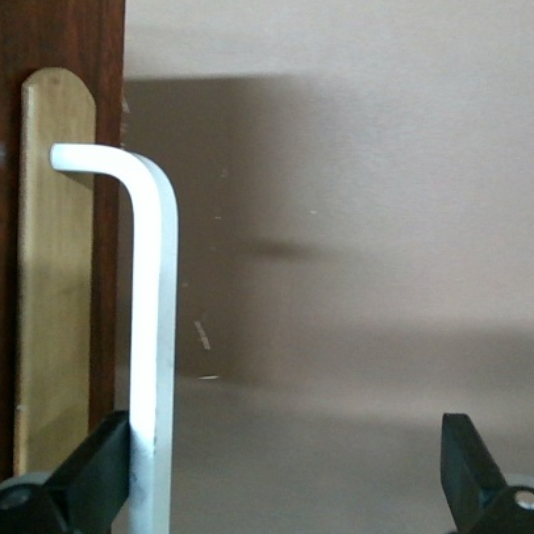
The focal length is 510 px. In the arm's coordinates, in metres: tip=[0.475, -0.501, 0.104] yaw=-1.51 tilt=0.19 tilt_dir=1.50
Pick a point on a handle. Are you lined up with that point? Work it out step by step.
Handle: pixel (153, 332)
Going straight down, the gripper lands at: (345, 333)
Gap right in the image ≈ -0.030 m
Gap up in the image ≈ 0.038 m
Image right, in the arm's axes = (cos(yaw), sin(yaw)) = (cos(-1.51), sin(-1.51)) = (0.061, -0.998)
Image up, in the arm's axes = (-sin(yaw), cos(yaw)) = (0.998, 0.061)
Move = gap right × image right + gap up × image up = -0.030 × (0.061, -0.998) + 0.038 × (0.998, 0.061) = (0.036, 0.032) m
Goal = tip + move = (0.475, -0.501) + (0.036, 0.032) = (0.511, -0.469) m
Distance to move = √(0.036² + 0.032²) = 0.048 m
Lined up (within 0.02 m)? 0.048 ≥ 0.02, so no
